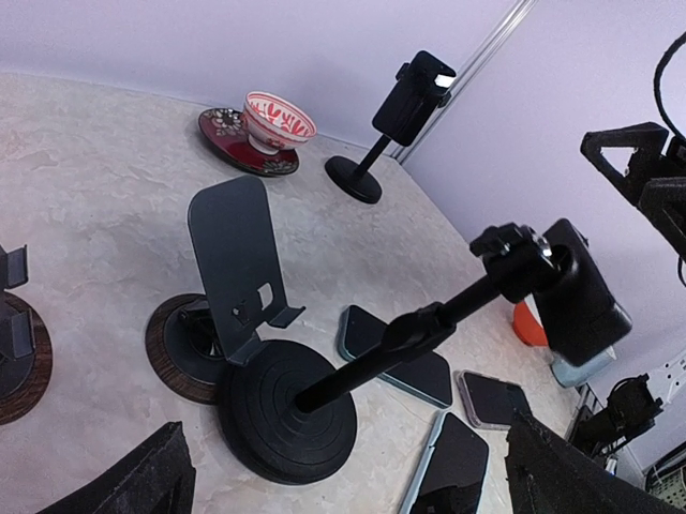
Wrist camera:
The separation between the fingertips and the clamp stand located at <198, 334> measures 19.2 centimetres.
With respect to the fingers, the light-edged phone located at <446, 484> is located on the right.
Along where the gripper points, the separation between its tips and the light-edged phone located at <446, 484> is 10.5 centimetres.
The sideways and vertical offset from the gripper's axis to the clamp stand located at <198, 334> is 10.5 centimetres to the left and 7.5 centimetres down.
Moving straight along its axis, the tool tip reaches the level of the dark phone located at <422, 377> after 22.3 centimetres.
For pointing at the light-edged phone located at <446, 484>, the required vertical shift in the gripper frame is down.
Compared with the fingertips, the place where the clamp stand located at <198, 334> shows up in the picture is higher.
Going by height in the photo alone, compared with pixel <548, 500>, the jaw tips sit higher.
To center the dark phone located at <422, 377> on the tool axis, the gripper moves 8.3 centimetres to the right and 19.3 centimetres down.
